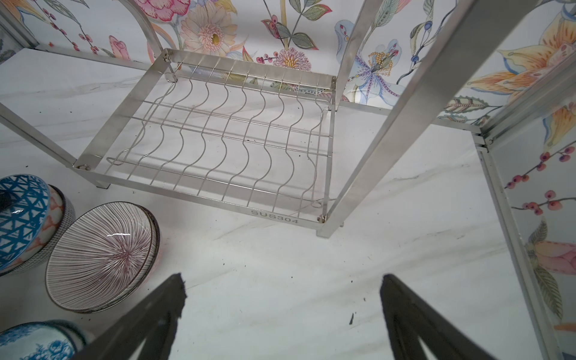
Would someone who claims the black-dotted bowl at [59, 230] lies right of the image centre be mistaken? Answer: Yes
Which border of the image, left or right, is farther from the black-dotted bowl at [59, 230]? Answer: Right
